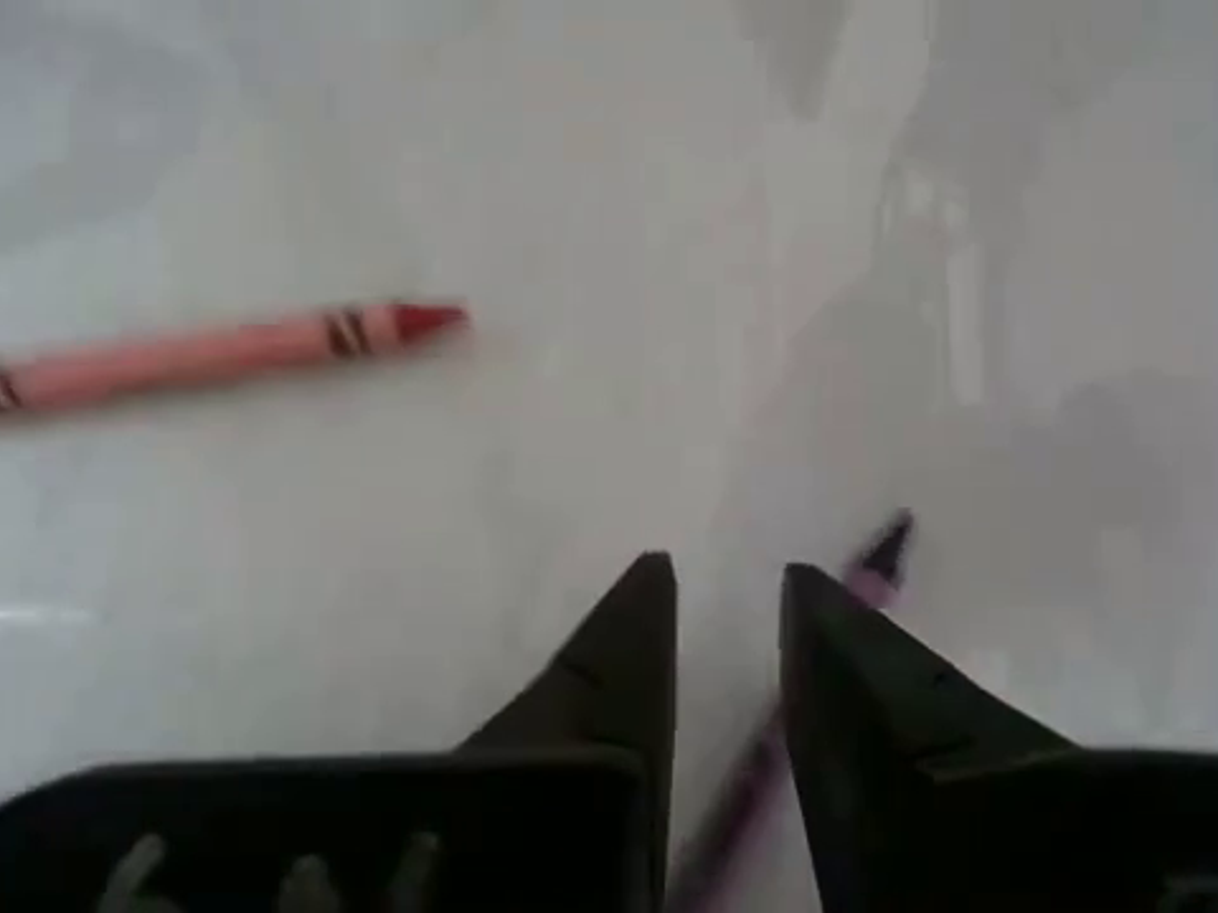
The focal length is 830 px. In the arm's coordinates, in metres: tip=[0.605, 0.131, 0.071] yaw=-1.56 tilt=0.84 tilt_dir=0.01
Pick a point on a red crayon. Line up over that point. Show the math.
Red crayon: pixel (186, 361)
Spot straight below the gripper: (713, 654)
Gap right in the picture: about -0.094 m
Gap up in the picture: about 0.050 m
Picture right, in the arm's axes = (cos(yaw), sin(yaw)) = (cos(-1.56), sin(-1.56)) = (0.011, -1.000)
Picture up, in the arm's axes = (-sin(yaw), cos(yaw)) = (1.000, 0.011)
Move = gap right * picture right + gap up * picture up = -0.094 * (0.011, -1.000) + 0.050 * (1.000, 0.011) = (0.049, 0.095) m
Target = tip + move = (0.605, 0.131) + (0.049, 0.095) = (0.654, 0.226) m
Length of the move = sqrt(0.049^2 + 0.095^2) = 0.107 m
Lined up to begin with (within 0.02 m)? 0.107 >= 0.02, so no
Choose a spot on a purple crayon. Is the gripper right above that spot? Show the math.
Purple crayon: pixel (881, 549)
Spot straight below the gripper: (713, 654)
Gap right in the picture: about 0.029 m
Gap up in the picture: about 0.018 m
Picture right, in the arm's axes = (cos(yaw), sin(yaw)) = (cos(-1.56), sin(-1.56)) = (0.011, -1.000)
Picture up, in the arm's axes = (-sin(yaw), cos(yaw)) = (1.000, 0.011)
Move = gap right * picture right + gap up * picture up = 0.029 * (0.011, -1.000) + 0.018 * (1.000, 0.011) = (0.018, -0.029) m
Target = tip + move = (0.605, 0.131) + (0.018, -0.029) = (0.623, 0.102) m
Length of the move = sqrt(0.018^2 + (-0.029)^2) = 0.034 m
Lined up (within 0.02 m)? 0.034 >= 0.02, so no
